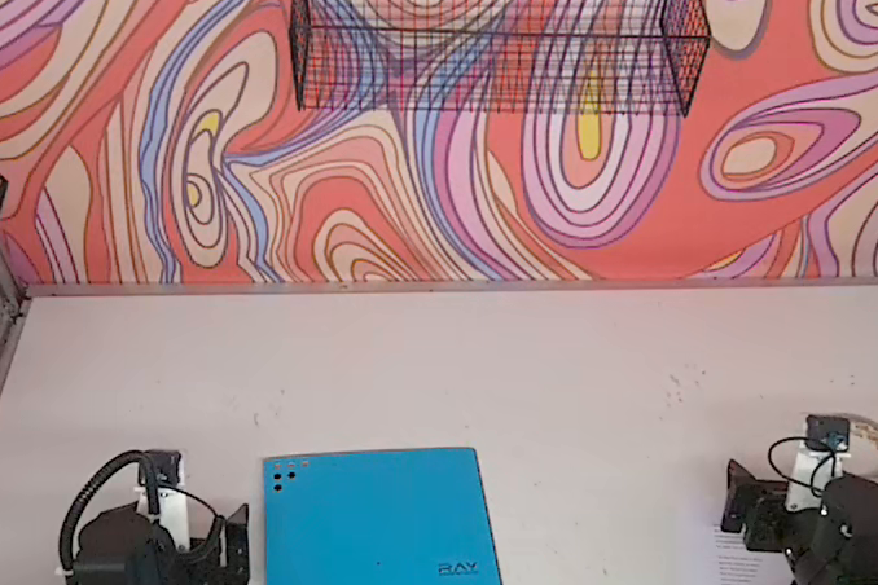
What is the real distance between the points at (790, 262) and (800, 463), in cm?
48.8
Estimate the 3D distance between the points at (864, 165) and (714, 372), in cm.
31.3
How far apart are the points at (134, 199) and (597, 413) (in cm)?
62.4
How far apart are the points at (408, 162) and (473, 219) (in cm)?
12.1
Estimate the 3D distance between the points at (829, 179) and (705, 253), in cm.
17.4
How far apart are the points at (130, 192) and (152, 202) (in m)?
0.028
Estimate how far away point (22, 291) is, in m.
1.257
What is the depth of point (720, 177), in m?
1.171
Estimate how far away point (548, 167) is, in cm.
116.0
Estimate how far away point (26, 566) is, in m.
0.716
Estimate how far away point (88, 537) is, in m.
0.746
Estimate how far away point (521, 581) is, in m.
0.965
